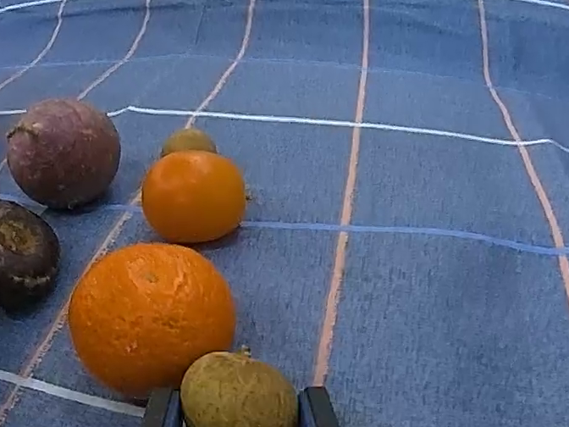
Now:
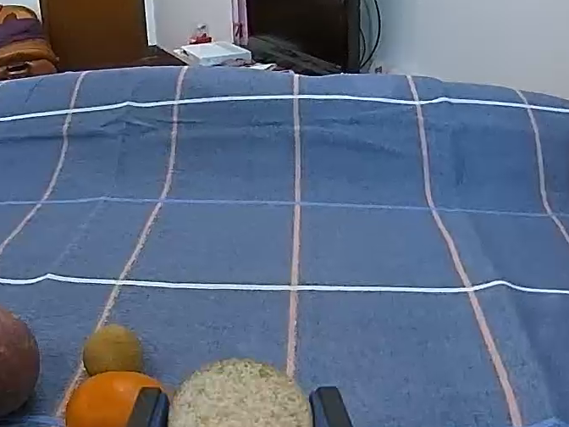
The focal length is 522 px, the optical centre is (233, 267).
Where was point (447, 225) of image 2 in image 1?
[502, 98]
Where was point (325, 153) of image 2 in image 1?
[392, 31]
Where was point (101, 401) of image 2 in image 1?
[174, 170]
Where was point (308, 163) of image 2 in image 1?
[376, 38]
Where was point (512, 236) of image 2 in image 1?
[563, 115]
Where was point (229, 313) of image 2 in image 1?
[297, 137]
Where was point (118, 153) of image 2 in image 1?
[197, 22]
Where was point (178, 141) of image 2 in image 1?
[254, 13]
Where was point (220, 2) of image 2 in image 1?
out of view
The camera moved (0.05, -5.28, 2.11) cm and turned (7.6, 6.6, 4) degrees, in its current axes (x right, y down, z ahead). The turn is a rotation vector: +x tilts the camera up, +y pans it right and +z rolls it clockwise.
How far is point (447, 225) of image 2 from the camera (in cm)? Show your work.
In image 1: (502, 98)
Lens distortion: too large to triangulate
Depth by eye ≈ 29.6 cm
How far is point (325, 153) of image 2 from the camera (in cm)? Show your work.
In image 1: (392, 31)
Lens distortion: too large to triangulate
Depth by eye ≈ 34.6 cm
